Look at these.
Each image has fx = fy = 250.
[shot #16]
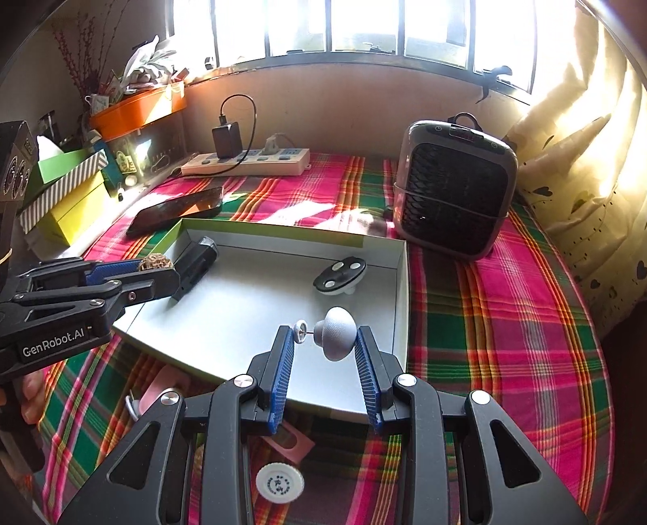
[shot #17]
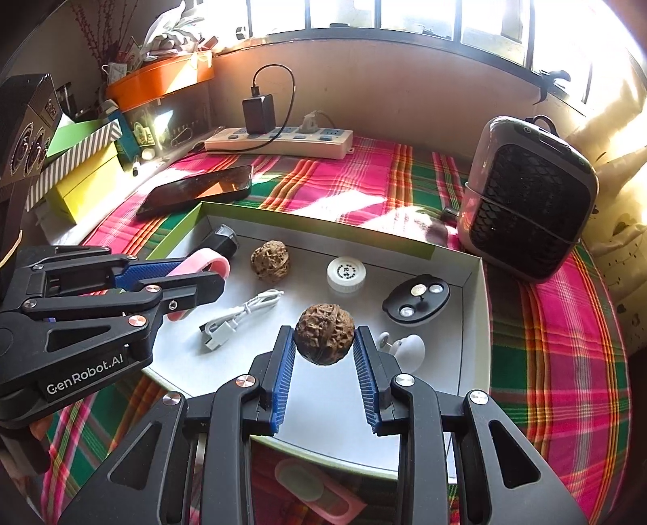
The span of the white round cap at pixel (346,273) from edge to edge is 2.7 cm.
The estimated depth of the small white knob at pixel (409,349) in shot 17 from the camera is 12.5 cm.
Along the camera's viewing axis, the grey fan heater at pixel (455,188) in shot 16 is 19.0 cm out.
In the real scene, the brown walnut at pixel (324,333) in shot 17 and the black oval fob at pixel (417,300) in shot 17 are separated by 7.5 cm, point to point.
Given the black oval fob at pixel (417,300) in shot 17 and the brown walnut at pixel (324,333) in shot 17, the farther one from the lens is the black oval fob.
